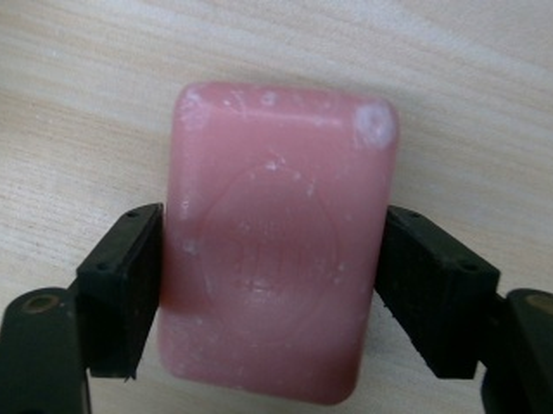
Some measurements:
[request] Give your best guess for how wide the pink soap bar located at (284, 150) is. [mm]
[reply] 47
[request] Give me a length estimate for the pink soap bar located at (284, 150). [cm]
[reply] 6.9
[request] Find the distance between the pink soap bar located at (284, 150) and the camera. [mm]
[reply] 78
